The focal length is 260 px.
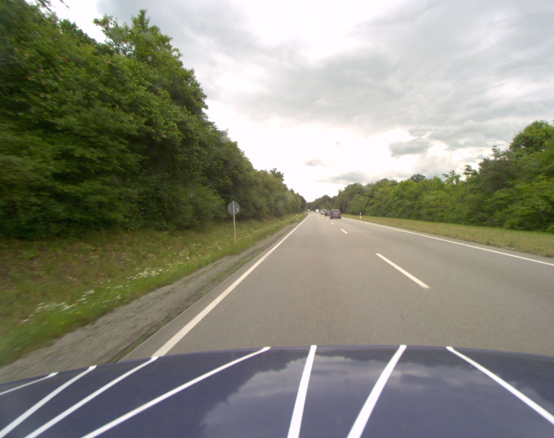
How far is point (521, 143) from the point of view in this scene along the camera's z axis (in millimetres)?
24606

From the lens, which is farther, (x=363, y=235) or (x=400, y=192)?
(x=400, y=192)

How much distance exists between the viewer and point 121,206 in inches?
399

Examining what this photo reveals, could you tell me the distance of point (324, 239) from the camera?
14791mm

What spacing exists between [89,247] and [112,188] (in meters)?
2.04

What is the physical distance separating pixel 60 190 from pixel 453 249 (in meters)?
12.7

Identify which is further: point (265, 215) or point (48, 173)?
point (265, 215)

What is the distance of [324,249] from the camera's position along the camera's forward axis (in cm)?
1106

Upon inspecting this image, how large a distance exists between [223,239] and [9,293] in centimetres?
1085

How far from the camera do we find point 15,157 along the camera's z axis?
7453 mm

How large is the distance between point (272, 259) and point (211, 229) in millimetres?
9730

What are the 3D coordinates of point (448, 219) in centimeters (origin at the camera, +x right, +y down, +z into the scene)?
(2328, 3, 3258)

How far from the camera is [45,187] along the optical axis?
7.37 meters

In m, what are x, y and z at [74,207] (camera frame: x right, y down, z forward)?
(-6.15, -0.37, 9.23)

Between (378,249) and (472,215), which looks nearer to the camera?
(378,249)

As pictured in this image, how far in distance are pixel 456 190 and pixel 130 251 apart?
4329 cm

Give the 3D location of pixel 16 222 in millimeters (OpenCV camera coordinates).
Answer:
(-6455, 84, 7723)

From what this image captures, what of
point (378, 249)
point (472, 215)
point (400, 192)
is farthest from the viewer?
point (400, 192)

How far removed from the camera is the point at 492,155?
2452 cm

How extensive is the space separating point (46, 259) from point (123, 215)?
2590 mm

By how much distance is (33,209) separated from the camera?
792cm

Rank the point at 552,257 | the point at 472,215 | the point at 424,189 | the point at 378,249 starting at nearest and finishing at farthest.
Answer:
the point at 552,257 < the point at 378,249 < the point at 472,215 < the point at 424,189

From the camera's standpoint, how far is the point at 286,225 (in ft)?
98.9
